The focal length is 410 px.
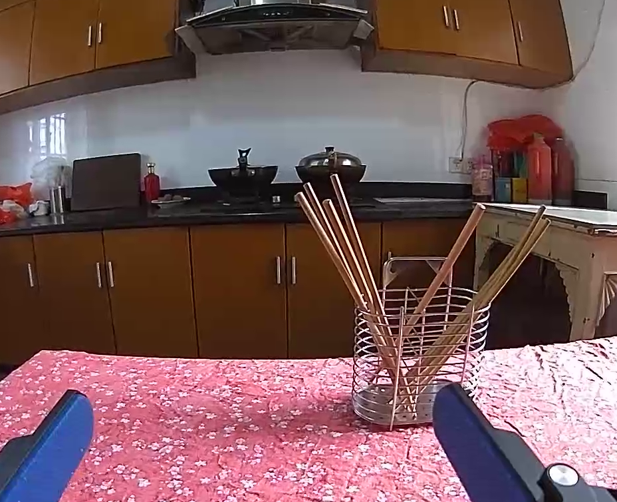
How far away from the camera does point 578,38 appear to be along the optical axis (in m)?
1.610

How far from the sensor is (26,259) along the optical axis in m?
1.546

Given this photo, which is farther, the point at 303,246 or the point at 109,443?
the point at 303,246

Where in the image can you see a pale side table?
[605,253]

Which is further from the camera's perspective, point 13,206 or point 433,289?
point 13,206

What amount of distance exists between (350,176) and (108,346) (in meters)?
1.317

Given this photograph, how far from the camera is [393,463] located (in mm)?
344

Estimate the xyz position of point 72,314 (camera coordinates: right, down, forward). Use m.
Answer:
(-1.050, 0.277, 1.599)

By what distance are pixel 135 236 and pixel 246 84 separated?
1023mm

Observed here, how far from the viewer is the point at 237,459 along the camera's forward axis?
1.146 feet

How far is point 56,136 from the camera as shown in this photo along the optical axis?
201.5 cm

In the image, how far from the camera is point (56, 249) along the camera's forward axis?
1547 millimetres

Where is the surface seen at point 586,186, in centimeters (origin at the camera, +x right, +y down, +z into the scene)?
(147.0, -35.1, 177.7)

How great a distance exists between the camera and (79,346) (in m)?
1.629

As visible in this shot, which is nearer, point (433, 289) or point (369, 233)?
point (433, 289)

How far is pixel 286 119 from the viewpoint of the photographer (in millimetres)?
2072

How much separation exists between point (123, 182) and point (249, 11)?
1097 mm

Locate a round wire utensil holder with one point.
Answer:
(419, 367)

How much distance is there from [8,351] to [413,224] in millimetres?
2024
